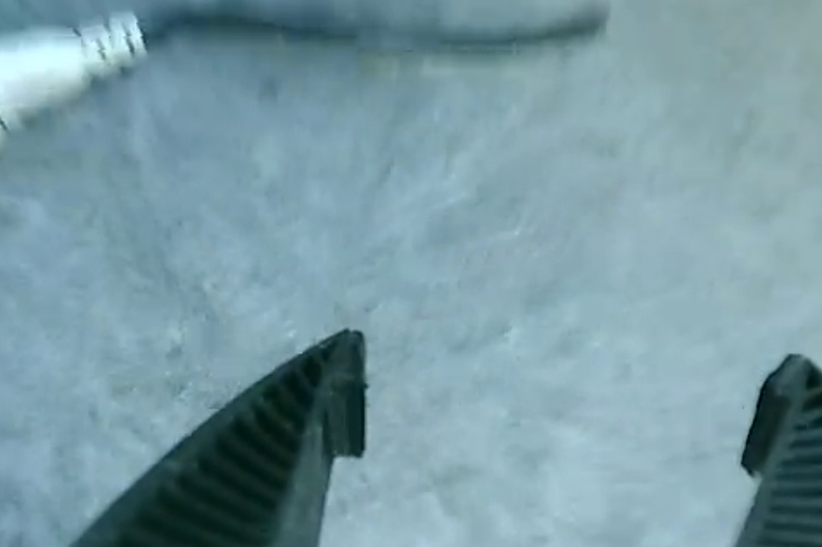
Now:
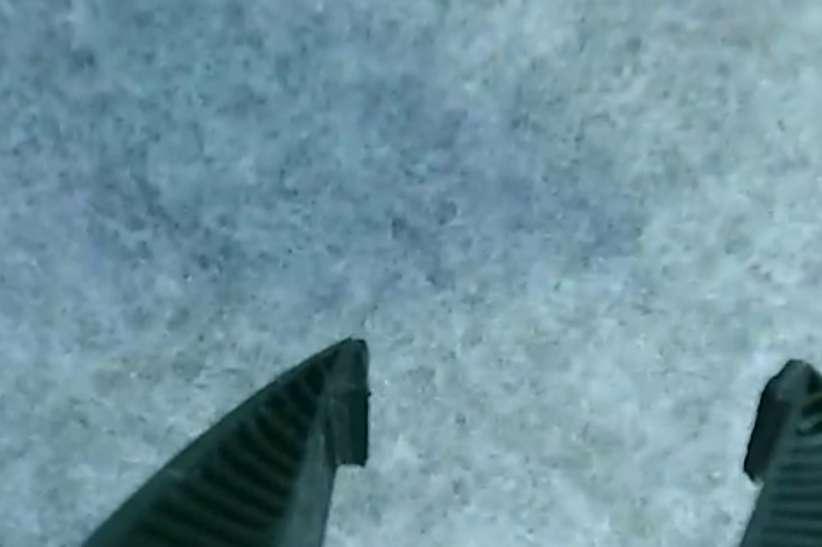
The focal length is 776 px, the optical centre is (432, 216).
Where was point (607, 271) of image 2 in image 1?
[477, 357]
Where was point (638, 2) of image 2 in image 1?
[522, 175]
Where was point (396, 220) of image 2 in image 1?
[336, 303]
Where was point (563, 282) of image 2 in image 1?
[446, 361]
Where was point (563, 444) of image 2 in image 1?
[431, 474]
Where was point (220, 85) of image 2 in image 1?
[227, 195]
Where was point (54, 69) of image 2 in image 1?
[113, 171]
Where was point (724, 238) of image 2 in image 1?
[560, 344]
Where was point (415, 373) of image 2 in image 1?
hidden
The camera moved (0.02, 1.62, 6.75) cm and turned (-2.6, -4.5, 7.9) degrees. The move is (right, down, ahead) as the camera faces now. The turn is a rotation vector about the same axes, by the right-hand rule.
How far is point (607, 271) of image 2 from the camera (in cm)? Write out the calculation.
Same point in image 1: (477, 357)
Lens distortion: small
Corrected for the turn = (477, 357) rotated by (2.6, 4.5, -7.9) degrees = (554, 310)
Parallax in x = 554 - 607 = -53 px
Pixels from centre = 554 - 432 = 122 px
Depth = (focal length * move right - pixels from centre * move ahead) / parallax = (776 * 0.02 - 122 * 6.75) / (-53) = (15.52 - 823.5) / (-53) = -807.98 / (-53) = 15.2 cm
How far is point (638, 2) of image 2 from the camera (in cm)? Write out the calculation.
Same point in image 1: (522, 175)
Lens distortion: small
Corrected for the turn = (522, 175) rotated by (2.6, 4.5, -7.9) degrees = (576, 123)
Parallax in y = 123 - 2 = 121 px
Pixels from centre = 123 - 216 = -93 px
Depth = (focal length * move down - pixels from centre * move ahead) / parallax = (776 * 1.62 - (-93) * 6.75) / 121 = (1257.12 - (-627.75)) / 121 = 1884.87 / 121 = 15.6 cm
